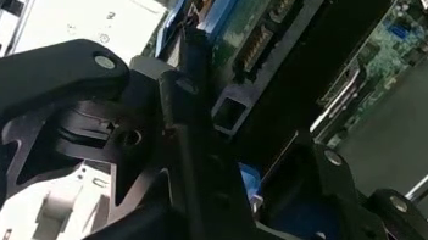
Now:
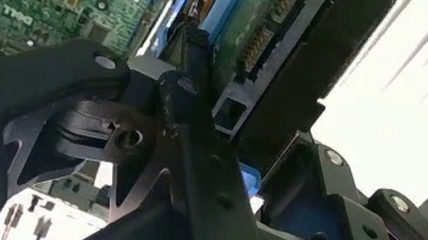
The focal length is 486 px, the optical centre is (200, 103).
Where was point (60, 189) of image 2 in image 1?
hidden
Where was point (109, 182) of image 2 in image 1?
hidden
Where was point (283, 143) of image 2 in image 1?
moved
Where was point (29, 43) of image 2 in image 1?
hidden
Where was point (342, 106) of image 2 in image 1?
out of view
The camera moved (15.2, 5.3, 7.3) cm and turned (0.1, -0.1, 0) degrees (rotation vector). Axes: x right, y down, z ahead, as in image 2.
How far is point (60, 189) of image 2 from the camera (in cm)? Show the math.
In image 1: hidden, so can't triangulate
Estimated depth ≈ 34.3 cm
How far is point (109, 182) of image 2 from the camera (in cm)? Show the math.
In image 1: hidden, so can't triangulate
Estimated depth ≈ 38.2 cm
